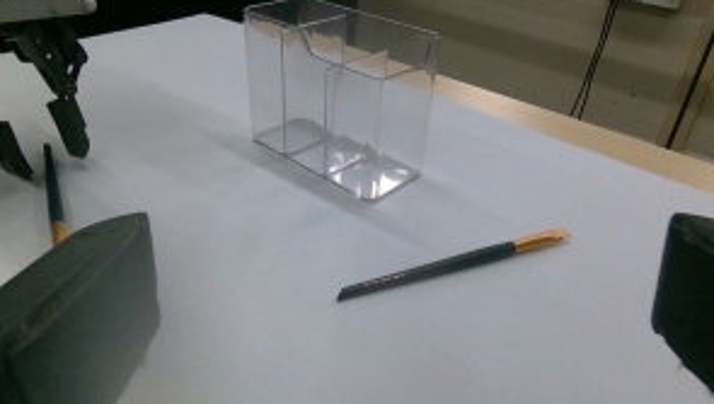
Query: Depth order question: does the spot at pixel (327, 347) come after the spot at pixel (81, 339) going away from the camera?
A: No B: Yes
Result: B: Yes
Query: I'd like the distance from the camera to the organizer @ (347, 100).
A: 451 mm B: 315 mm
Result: B: 315 mm
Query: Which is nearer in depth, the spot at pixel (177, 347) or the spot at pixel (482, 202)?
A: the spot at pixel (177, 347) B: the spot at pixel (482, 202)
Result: A: the spot at pixel (177, 347)
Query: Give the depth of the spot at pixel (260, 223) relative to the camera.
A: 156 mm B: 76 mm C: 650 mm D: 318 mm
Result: D: 318 mm
